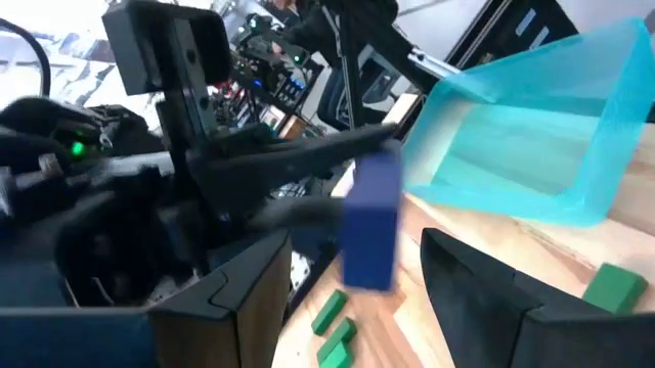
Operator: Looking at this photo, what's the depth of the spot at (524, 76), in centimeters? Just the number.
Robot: 40.0
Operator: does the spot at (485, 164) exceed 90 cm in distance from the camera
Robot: nope
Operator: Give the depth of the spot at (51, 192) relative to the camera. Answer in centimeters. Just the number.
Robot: 12.3
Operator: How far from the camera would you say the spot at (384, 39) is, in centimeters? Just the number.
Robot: 51.8
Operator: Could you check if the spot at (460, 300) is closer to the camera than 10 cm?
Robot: yep
